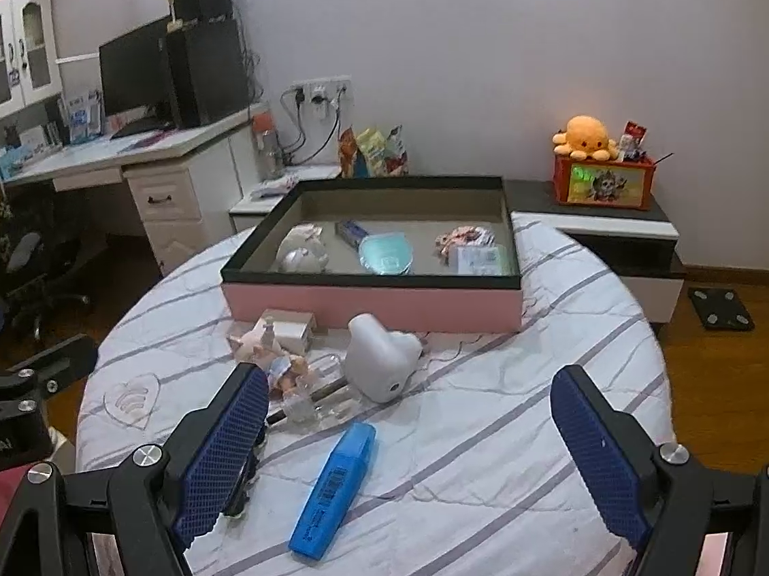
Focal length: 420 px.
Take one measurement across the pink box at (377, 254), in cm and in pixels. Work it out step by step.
Actual span ≈ 28.7 cm
Edges: (235, 253), (517, 255)
Span in pixels = √((517 − 235)² + (255 − 253)²) = 282 px
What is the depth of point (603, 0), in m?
1.082
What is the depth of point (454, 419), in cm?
28.3
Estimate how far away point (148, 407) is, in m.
0.295
